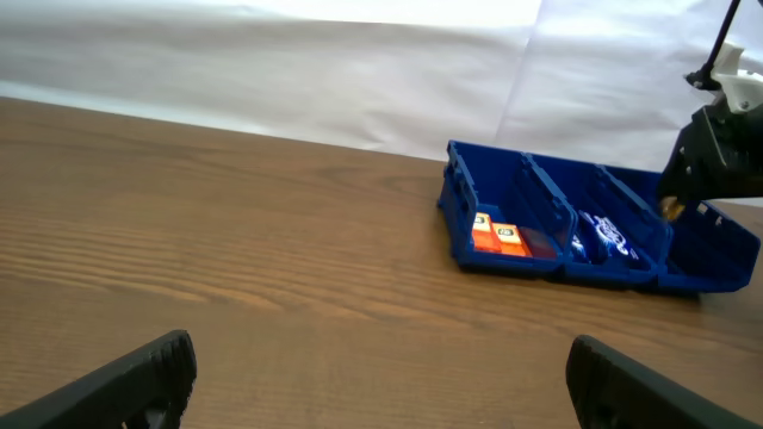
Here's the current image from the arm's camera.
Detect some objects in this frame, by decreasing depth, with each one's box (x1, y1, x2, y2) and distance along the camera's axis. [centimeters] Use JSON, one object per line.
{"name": "blue plastic bin", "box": [439, 141, 759, 292], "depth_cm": 41.8}
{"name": "orange and white box", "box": [492, 223, 532, 256], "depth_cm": 40.0}
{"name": "orange and white box", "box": [472, 212, 501, 253], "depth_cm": 39.1}
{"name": "blue snack bag", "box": [571, 234, 590, 263], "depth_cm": 38.9}
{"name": "blue snack bag", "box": [578, 210, 640, 268], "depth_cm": 38.7}

